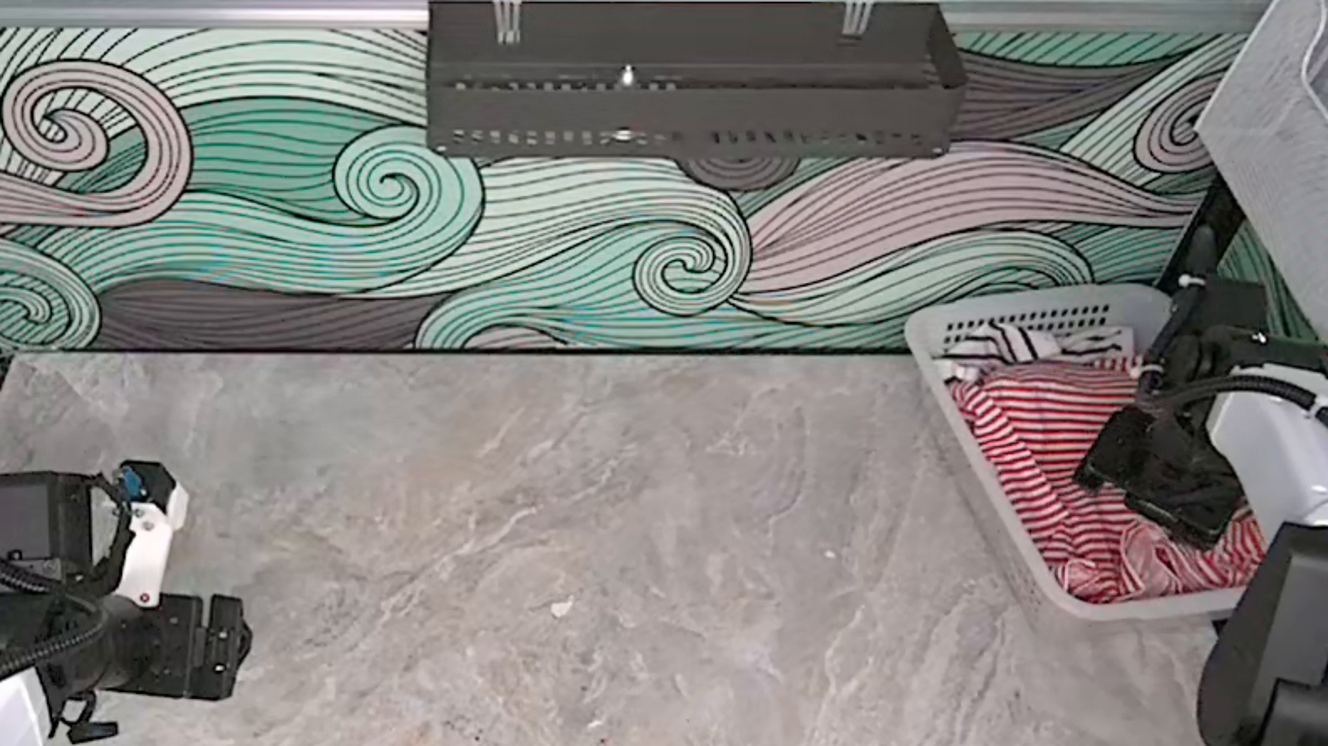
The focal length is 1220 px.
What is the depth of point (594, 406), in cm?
119.4
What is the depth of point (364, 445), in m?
1.163
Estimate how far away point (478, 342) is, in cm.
125.6
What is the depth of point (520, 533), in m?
1.094
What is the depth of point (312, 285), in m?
1.242
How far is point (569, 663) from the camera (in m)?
1.010
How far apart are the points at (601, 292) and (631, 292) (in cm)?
3.2
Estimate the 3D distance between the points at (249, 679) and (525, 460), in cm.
32.7
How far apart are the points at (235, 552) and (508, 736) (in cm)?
30.3
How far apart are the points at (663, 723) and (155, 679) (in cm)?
41.0
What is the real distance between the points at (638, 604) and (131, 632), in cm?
45.7
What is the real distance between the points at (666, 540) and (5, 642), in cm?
63.4
